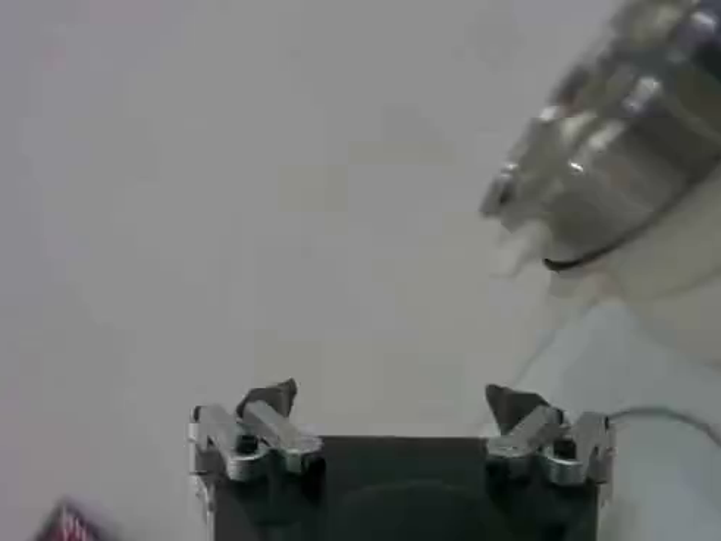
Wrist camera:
which one is more distant the steamer @ column 680, row 103 or the surface at column 442, row 258 Answer: surface at column 442, row 258
Which of these is closer to the viewer: the surface at column 356, row 241 or the surface at column 517, row 205? Answer: surface at column 517, row 205
How far apart, point to point, are the surface at column 187, row 74 and the steamer @ column 680, row 103, in cm? Just the number. Answer: 63.2
Relative to the camera, is the surface at column 314, row 141 nearer than the surface at column 695, row 116? Write 1 for yes and 0 for no. Answer: 0
